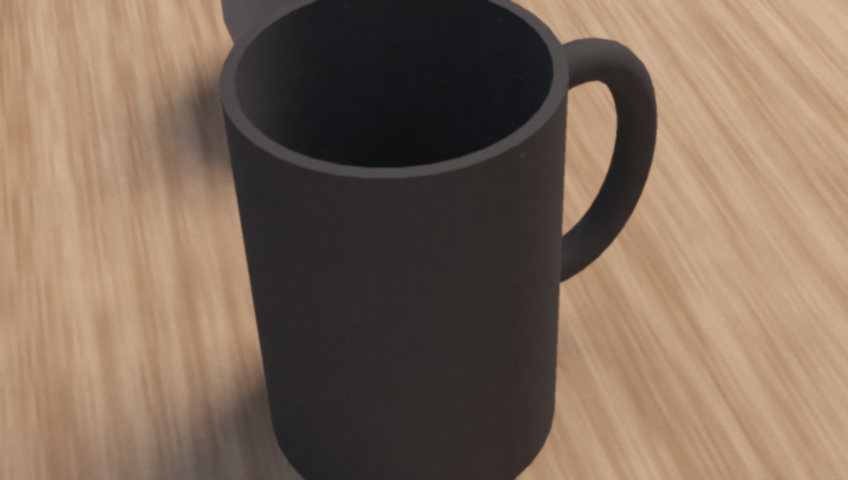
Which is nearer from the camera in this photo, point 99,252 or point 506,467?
point 506,467

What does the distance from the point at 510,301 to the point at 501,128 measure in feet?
0.165

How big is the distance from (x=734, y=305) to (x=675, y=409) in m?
0.042

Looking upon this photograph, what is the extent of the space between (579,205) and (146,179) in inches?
5.10

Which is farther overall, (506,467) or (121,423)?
(121,423)

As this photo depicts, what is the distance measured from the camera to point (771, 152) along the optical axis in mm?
420

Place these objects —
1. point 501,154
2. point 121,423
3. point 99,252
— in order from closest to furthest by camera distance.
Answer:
point 501,154 < point 121,423 < point 99,252

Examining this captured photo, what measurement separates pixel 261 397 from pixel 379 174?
0.366 feet

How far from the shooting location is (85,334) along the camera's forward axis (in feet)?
1.217

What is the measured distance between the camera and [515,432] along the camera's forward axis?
318 millimetres

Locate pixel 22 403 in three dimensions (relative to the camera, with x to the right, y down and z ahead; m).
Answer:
(-0.101, 0.041, 0.353)

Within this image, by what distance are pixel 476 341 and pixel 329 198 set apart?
49 mm

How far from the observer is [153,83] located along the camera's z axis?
18.04 inches

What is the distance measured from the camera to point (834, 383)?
0.349 metres

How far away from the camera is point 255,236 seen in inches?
11.33

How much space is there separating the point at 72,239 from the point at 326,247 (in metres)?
0.152

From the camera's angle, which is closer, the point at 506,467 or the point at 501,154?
the point at 501,154

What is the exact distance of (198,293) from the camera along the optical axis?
38.2cm

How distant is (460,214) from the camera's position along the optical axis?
266 mm

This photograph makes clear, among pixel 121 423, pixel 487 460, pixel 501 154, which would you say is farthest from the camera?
pixel 121 423

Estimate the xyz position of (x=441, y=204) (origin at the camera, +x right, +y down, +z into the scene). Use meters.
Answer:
(0.003, -0.007, 0.263)

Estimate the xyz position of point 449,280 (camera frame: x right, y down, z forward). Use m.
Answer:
(0.005, 0.008, 0.277)

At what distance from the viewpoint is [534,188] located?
0.276 m
